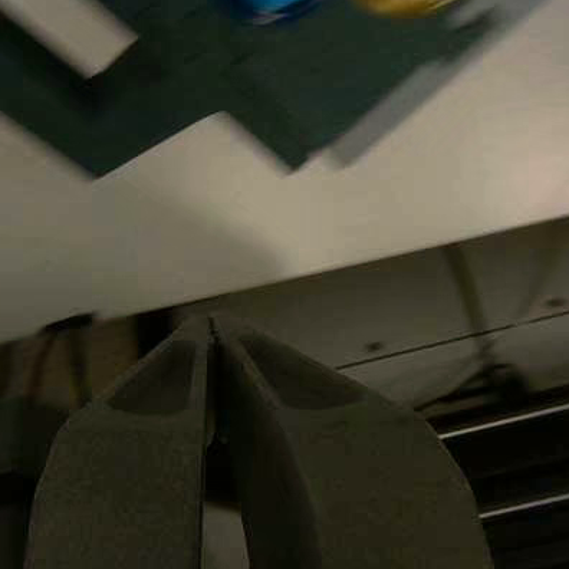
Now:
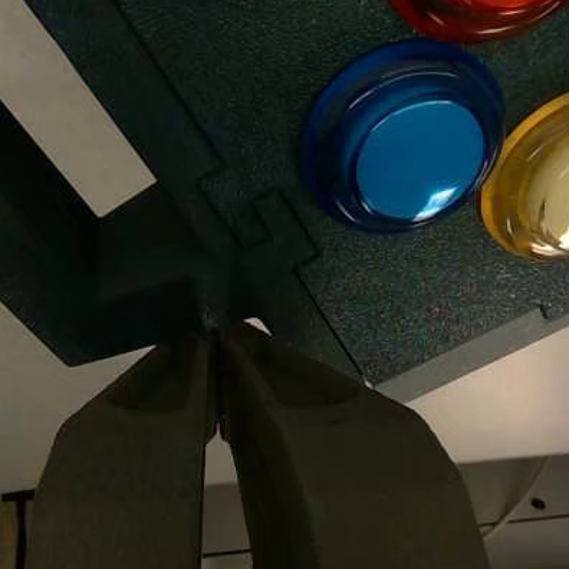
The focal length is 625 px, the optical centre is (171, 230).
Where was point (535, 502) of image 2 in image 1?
[551, 302]
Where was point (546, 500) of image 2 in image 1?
[561, 299]
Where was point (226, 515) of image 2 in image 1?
hidden
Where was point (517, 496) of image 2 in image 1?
[534, 299]
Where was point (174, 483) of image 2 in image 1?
on the gripper
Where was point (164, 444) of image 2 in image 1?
on the gripper
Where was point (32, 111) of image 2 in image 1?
out of view
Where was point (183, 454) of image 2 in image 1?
on the gripper
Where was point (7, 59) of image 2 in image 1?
out of view
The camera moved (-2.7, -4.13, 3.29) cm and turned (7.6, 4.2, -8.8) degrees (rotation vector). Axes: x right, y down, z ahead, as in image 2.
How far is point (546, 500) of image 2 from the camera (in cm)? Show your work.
In image 1: (561, 299)
Lens distortion: too large to triangulate
Depth by eye ≈ 46.8 cm
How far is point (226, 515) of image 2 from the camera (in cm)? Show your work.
In image 1: hidden, so can't triangulate
Depth by eye ≈ 45.6 cm
